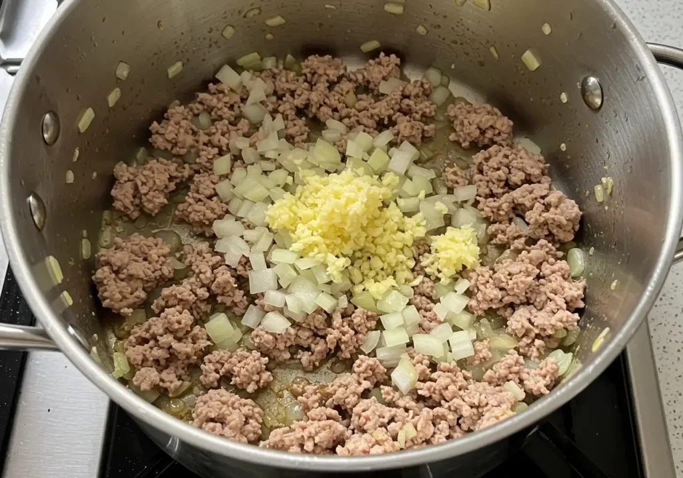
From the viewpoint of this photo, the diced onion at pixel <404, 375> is 38.9 centimetres away.
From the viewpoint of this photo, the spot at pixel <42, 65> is 36.0 centimetres away.
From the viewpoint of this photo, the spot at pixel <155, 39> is 42.3 centimetres away.
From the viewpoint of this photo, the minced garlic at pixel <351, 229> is 40.0 centimetres away.
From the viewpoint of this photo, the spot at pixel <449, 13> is 43.9 centimetres away.
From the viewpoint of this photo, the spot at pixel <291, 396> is 39.6 centimetres away.
